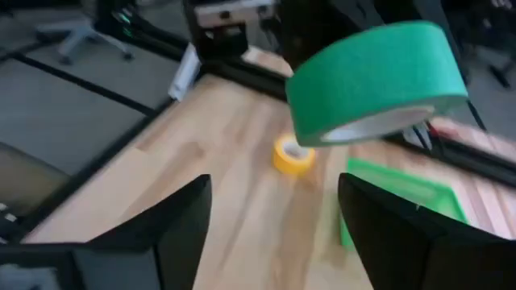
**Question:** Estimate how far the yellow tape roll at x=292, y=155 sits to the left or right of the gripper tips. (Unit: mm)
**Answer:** 40 right

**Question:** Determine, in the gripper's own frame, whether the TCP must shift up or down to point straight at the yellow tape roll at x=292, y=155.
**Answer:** down

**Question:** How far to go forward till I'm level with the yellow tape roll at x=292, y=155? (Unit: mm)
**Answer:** 257

